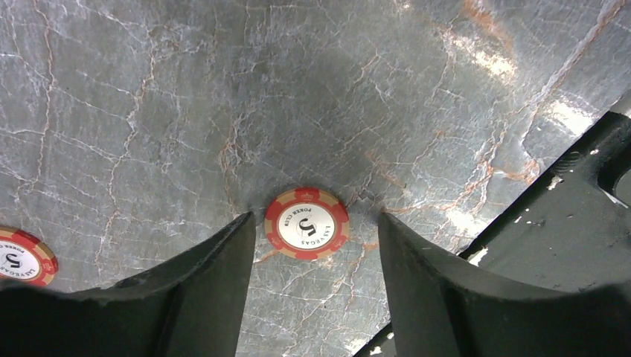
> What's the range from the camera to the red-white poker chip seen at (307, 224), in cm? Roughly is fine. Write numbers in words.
Fourteen centimetres.
